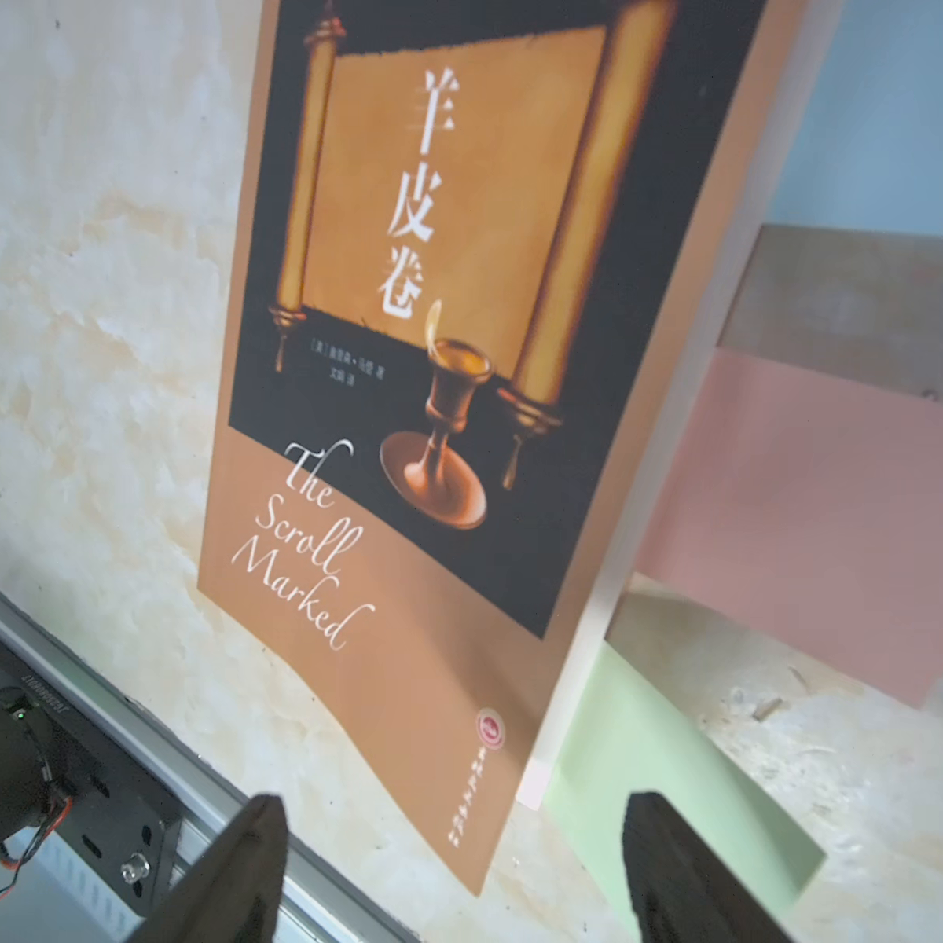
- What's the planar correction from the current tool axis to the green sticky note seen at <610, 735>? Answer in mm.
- 37 millimeters to the right, 32 millimeters down
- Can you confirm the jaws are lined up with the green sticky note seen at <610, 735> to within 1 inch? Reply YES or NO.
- NO
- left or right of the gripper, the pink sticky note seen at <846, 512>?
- right
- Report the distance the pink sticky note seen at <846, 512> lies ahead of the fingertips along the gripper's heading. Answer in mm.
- 46 millimeters
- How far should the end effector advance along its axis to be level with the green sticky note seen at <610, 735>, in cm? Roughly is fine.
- 4 centimeters
